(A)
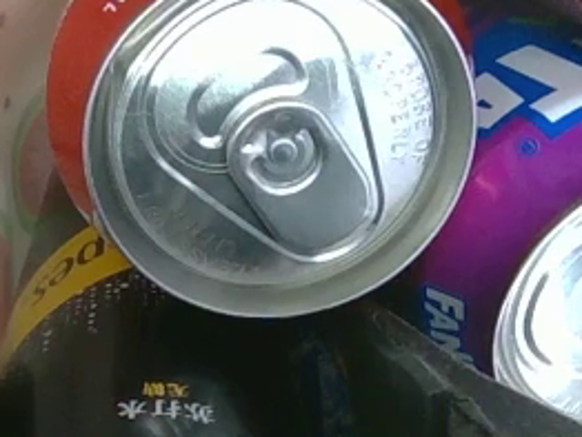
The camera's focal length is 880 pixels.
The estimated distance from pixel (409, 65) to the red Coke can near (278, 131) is 0.8 inches.
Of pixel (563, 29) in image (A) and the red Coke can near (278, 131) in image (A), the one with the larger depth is pixel (563, 29) in image (A).
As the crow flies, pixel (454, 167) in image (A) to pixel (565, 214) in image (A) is 0.7 inches.
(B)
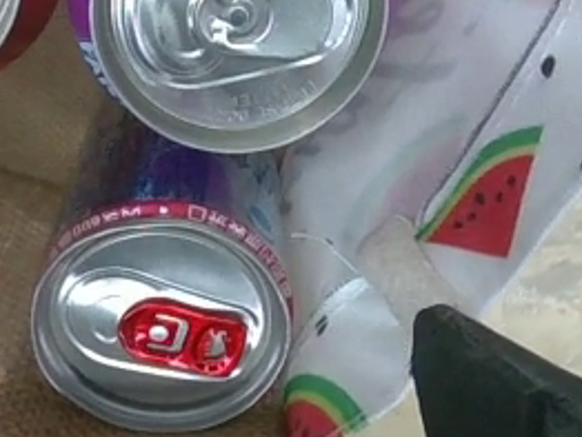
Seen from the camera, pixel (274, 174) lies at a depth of 7.8 inches.
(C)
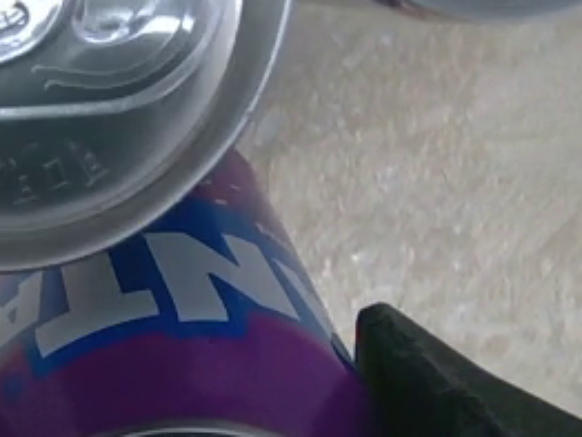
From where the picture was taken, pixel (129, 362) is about 4.1 inches away.
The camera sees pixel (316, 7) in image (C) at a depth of 9.0 inches.
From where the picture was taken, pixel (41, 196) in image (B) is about 10.6 inches away.
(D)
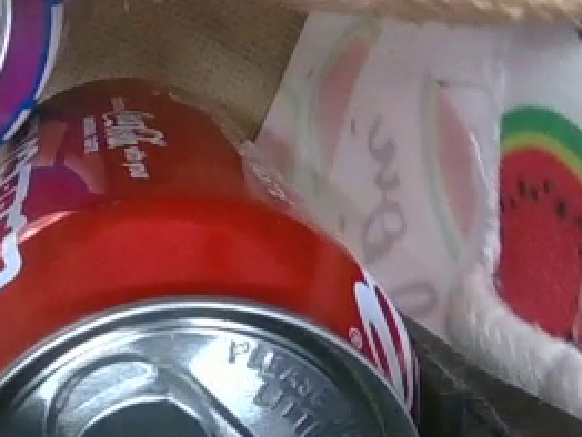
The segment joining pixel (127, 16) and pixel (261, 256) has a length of 5.9 inches.
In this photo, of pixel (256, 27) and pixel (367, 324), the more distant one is pixel (256, 27).
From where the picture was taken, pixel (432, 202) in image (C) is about 9.9 inches away.
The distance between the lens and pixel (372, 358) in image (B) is 6.6 inches.
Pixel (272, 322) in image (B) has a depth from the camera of 6.7 inches.
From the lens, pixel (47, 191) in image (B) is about 11.0 inches away.
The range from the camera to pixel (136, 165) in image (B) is 7.0 inches.
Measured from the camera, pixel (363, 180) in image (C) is 9.6 inches away.
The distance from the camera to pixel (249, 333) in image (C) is 4.5 inches.
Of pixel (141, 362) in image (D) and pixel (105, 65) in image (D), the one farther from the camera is pixel (105, 65) in image (D).
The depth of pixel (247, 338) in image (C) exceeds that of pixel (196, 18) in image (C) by 0.9 inches.
